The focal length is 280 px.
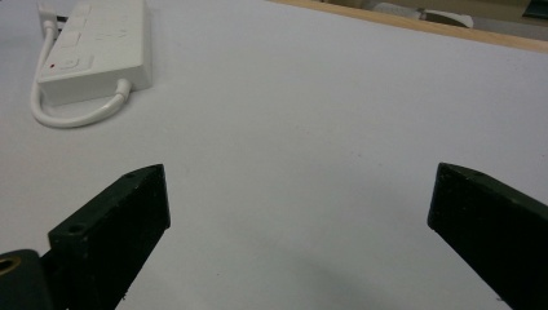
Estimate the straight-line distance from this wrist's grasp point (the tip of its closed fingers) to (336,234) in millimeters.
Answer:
59

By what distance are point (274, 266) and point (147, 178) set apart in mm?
85

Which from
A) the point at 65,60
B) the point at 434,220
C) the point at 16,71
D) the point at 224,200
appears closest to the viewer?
the point at 434,220

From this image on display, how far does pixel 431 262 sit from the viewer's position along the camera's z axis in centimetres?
13.9

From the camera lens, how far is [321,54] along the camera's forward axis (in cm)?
29.5

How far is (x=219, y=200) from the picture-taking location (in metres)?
0.17

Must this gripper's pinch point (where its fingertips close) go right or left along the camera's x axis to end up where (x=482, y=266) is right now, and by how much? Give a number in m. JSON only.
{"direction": "right", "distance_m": 0.046}

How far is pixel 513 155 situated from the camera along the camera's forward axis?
0.19m

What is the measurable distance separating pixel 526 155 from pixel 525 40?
0.23 m

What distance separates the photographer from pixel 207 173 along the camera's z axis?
18.4 cm

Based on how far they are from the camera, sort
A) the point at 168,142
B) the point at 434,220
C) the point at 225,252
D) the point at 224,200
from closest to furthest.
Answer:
the point at 434,220 < the point at 225,252 < the point at 224,200 < the point at 168,142

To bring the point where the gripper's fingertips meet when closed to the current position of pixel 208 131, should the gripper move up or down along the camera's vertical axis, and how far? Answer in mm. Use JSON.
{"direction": "up", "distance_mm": 24}

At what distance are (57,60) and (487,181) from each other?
0.32 meters

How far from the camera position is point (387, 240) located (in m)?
0.15

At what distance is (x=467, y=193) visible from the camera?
0.253 feet

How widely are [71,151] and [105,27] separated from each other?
172mm

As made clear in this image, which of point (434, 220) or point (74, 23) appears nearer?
point (434, 220)

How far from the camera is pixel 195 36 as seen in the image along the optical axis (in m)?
0.34

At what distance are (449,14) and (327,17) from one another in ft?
5.35

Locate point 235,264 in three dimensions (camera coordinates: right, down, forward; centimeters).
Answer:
(-1.9, 5.5, 14.1)

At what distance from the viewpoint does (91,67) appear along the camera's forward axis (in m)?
0.24

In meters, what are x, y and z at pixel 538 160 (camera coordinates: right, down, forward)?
(0.174, 0.004, 0.184)

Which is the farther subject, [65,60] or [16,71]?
[16,71]

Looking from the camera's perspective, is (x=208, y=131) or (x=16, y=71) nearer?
(x=208, y=131)

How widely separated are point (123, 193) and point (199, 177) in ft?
0.36

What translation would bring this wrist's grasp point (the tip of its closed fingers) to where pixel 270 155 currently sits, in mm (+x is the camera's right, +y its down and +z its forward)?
(-11, -6, 82)

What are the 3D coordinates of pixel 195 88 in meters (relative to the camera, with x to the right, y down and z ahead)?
(-0.071, -0.061, 0.256)
